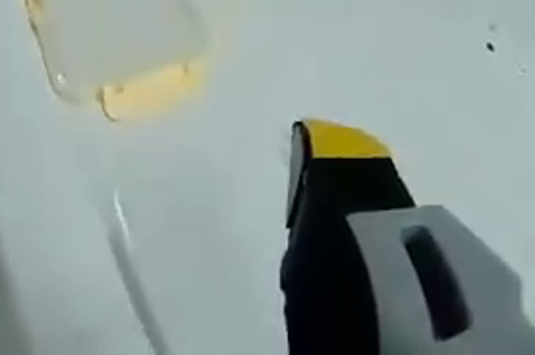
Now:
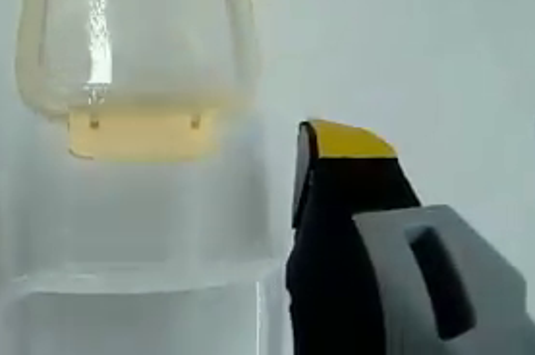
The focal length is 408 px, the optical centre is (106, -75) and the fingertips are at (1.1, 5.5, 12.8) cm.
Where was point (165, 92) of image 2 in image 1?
[155, 62]
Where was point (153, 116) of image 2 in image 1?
[155, 73]
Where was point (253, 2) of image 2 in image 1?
[196, 0]
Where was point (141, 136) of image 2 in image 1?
[153, 88]
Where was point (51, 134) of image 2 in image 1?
[87, 111]
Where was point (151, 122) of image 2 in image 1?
[155, 76]
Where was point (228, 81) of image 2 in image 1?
[195, 46]
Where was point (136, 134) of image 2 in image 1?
[149, 88]
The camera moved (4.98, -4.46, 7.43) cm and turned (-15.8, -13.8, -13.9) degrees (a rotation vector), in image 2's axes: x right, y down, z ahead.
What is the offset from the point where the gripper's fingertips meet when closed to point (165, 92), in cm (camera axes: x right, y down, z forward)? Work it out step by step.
Match in image 1: (155, 62)
Lens distortion: large, but it mostly cancels out here
Without the rotation = (155, 62) rotated by (15.8, 13.8, 13.9) degrees = (232, -32)
Shift in y = -32 - 92 = -124 px
Pixels from centre = -32 - (-75) = 43 px
Depth = (focal length · move down - pixels from centre · move ahead) / shift = (408 · (-4.46) - 43 · 7.43) / (-124) = (-1819.68 - 319.49) / (-124) = -2139.17 / (-124) = 17.3 cm
Right of the camera ≈ 2.7 cm
Down from the camera ≈ 7.6 cm
From the fingertips = (right, down, depth) - fingertips = (2.7, 7.6, 17.3) - (1.1, 5.5, 12.8) = (1.6, 2.1, 4.5) cm
Between the fingers? no
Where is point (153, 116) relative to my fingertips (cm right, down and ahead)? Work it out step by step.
Match in image 1: (155, 73)
Lens distortion: large, but it mostly cancels out here
Without the rotation = (155, 73) rotated by (15.8, 13.8, 13.9) degrees = (229, -22)
Shift in y = -22 - 116 = -138 px
Pixels from centre = -22 - (-75) = 53 px
Depth = (focal length · move down - pixels from centre · move ahead) / shift = (408 · (-4.46) - 53 · 7.43) / (-138) = (-1819.68 - 393.79) / (-138) = -2213.47 / (-138) = 16.0 cm
Right of the camera ≈ 2.0 cm
Down from the camera ≈ 8.2 cm
From the fingertips = (right, down, depth) - fingertips = (2.0, 8.2, 16.0) - (1.1, 5.5, 12.8) = (0.9, 2.7, 3.2) cm
Between the fingers? no
